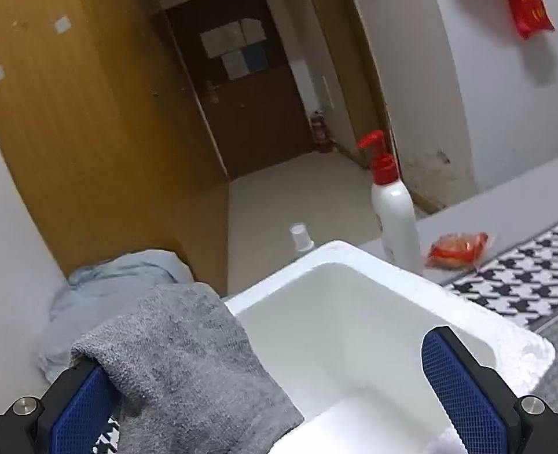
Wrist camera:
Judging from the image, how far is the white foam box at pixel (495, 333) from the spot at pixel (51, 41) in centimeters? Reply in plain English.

A string stretched from the white foam box at pixel (495, 333) to the spot at pixel (51, 41) would measure 153.1 cm.

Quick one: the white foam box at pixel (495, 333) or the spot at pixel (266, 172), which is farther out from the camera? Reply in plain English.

Of the spot at pixel (266, 172) and the white foam box at pixel (495, 333), the one farther from the camera is the spot at pixel (266, 172).

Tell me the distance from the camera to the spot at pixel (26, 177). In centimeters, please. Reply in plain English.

The distance between the lens and the spot at pixel (26, 177) is 122.6 cm.

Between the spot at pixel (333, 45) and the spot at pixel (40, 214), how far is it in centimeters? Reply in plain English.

The actual distance between the spot at pixel (40, 214) and the spot at pixel (333, 45) is close to 232.5 cm.

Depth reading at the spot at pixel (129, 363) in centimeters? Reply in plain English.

The spot at pixel (129, 363) has a depth from the camera of 9.5 cm.

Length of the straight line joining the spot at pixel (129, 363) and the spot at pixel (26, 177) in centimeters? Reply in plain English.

The direct distance between the spot at pixel (129, 363) and the spot at pixel (26, 177) works out to 154.7 cm.

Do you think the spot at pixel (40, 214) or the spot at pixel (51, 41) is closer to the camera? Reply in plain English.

Looking at the spot at pixel (40, 214) and the spot at pixel (51, 41), the camera sits closer to the spot at pixel (51, 41).

